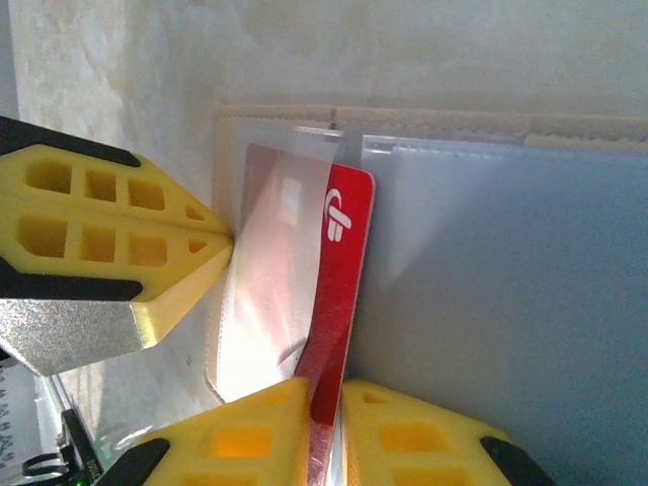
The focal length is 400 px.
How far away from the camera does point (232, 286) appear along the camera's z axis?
138 mm

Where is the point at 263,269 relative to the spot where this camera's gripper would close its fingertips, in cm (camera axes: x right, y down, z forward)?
(-1.9, -2.9, 2.6)

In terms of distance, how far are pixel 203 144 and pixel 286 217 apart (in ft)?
0.19

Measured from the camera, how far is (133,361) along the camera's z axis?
237 millimetres

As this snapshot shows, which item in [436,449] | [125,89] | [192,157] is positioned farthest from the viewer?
[125,89]

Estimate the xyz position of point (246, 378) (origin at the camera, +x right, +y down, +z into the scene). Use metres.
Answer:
(-0.027, 0.045, 0.137)

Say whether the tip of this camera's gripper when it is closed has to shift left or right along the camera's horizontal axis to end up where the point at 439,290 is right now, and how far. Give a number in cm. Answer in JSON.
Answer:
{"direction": "right", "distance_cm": 2.2}

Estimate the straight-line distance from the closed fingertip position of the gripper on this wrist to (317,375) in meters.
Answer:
0.006

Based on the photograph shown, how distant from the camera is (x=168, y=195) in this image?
12.1cm

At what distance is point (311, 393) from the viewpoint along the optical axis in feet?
0.32

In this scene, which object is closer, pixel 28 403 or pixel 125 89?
pixel 125 89

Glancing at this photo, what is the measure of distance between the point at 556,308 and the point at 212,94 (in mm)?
123

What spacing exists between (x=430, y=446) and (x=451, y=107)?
63 mm

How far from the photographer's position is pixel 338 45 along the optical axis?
0.10 meters

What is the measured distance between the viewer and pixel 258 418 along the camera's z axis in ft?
0.23

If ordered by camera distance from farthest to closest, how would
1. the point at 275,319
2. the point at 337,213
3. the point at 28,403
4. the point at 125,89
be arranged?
the point at 28,403 > the point at 125,89 > the point at 275,319 > the point at 337,213

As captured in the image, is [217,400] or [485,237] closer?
[485,237]

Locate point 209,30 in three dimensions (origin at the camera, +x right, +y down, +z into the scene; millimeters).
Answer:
(-39, -73, 134)

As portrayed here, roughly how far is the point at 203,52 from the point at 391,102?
0.280 feet

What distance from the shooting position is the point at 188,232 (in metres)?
0.12

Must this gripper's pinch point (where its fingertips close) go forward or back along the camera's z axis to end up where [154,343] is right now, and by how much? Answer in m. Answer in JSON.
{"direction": "forward", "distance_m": 0.028}

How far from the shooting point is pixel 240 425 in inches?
2.77

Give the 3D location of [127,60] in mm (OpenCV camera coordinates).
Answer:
(-94, -89, 187)

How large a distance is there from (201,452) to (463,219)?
2.34 inches

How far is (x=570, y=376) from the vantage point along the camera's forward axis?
0.06 meters

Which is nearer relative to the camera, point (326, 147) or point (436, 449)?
point (436, 449)

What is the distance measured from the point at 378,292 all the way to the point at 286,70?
66mm
